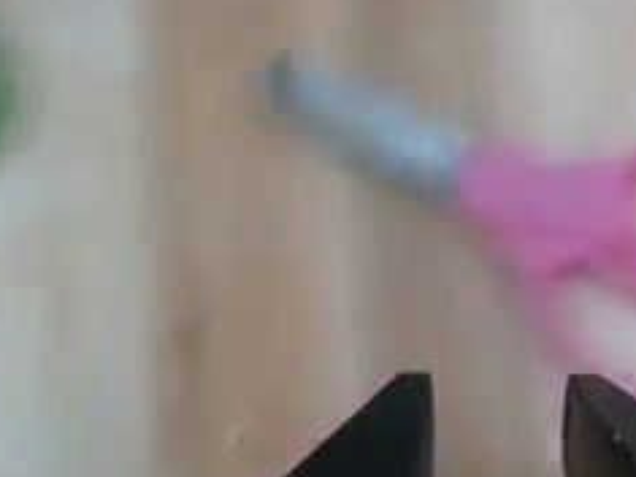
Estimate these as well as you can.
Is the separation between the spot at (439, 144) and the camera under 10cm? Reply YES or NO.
NO
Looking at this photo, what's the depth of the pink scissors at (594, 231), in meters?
The pink scissors at (594, 231) lies at roughly 0.175m from the camera.
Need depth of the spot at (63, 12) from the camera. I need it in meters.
Seen from the camera, the spot at (63, 12) lies at a depth of 0.212m.
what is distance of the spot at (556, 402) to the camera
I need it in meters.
The depth of the spot at (556, 402) is 0.175m.
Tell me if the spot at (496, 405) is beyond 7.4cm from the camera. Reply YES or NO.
YES
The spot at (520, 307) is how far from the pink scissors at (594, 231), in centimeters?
Between the pink scissors at (594, 231) and the spot at (520, 307), the distance is 2.2cm.
